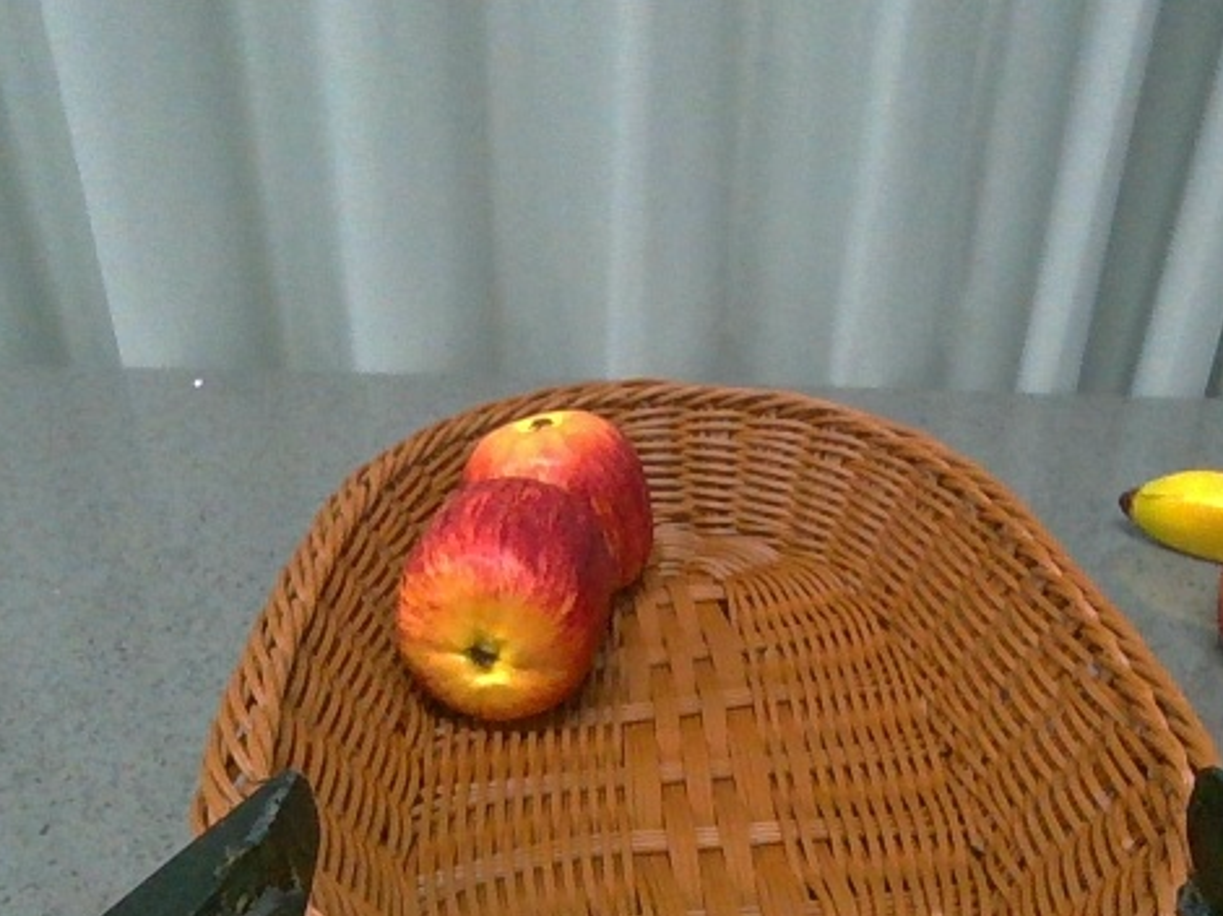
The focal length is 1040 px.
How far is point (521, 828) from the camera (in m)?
0.293
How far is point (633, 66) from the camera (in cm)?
56.6
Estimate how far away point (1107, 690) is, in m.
0.274
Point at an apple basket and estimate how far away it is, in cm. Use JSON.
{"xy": [807, 899], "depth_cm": 27.4}
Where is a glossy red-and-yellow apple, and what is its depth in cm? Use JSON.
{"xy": [506, 581], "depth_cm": 30.0}
